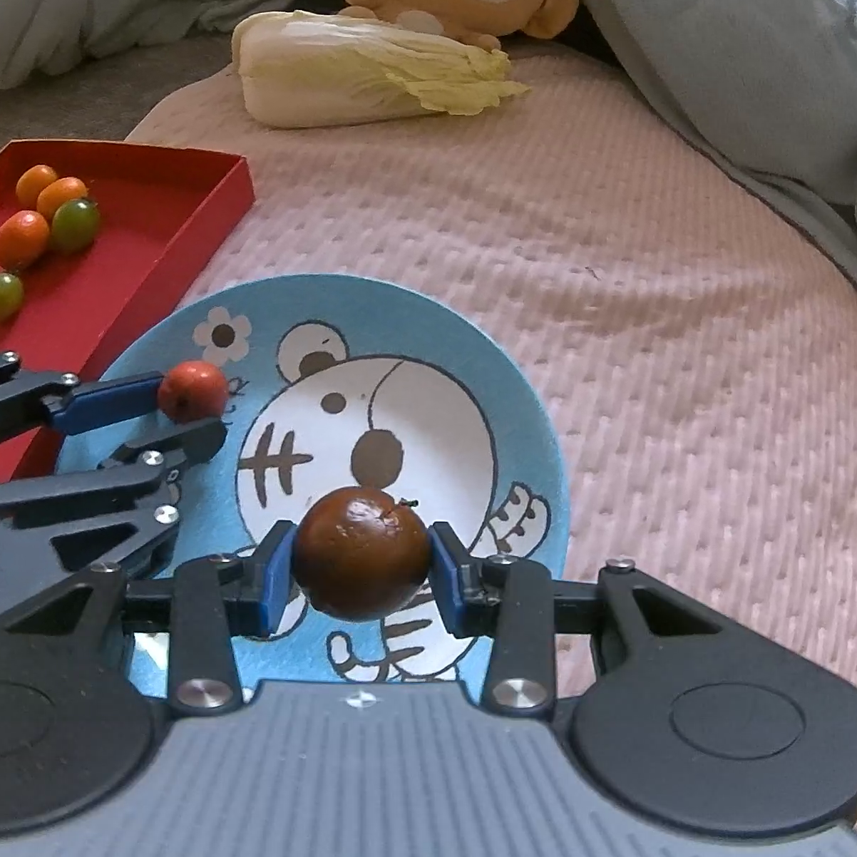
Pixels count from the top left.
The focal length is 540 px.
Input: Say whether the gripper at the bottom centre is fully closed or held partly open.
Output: It is held partly open, with its jaws gripping a round brown object.
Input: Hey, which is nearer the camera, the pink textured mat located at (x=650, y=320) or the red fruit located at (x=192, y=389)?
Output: The red fruit, it seems.
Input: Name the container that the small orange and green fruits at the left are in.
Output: The red box
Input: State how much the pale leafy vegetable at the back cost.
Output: Can't tell from the photo
